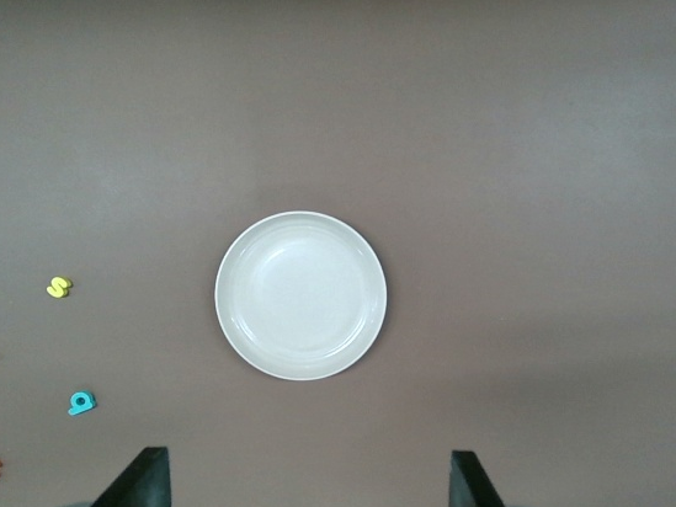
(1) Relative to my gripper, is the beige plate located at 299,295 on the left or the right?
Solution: Left.
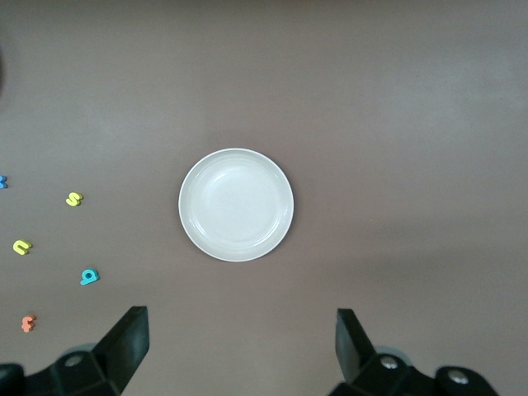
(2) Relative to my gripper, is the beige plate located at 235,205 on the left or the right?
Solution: Left.
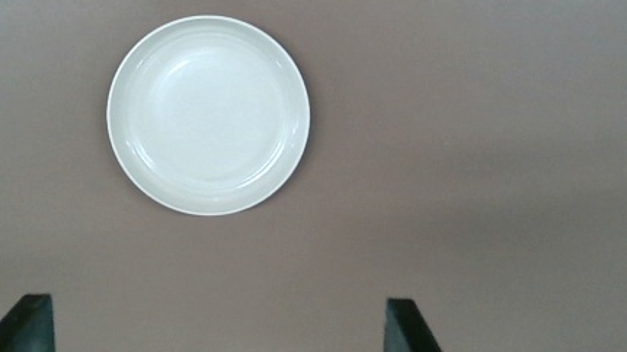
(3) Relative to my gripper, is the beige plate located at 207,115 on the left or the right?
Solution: Left.
